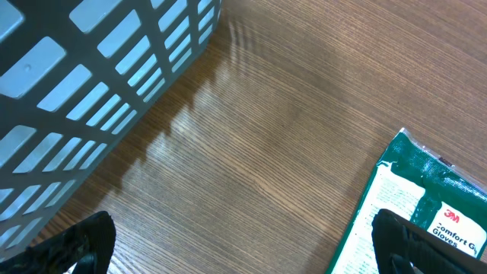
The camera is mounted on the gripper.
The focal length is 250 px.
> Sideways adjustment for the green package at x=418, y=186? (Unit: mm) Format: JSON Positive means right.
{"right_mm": 183}
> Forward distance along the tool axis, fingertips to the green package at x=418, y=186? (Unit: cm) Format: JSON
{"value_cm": 13.7}
